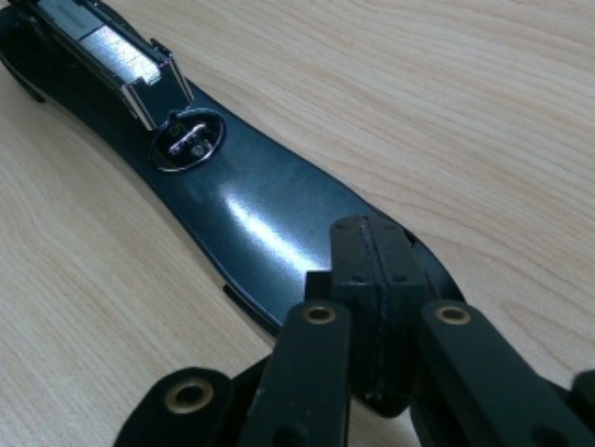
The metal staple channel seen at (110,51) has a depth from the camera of 12.9 cm.
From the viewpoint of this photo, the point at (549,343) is 11.1 cm away.
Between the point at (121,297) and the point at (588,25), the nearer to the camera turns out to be the point at (121,297).
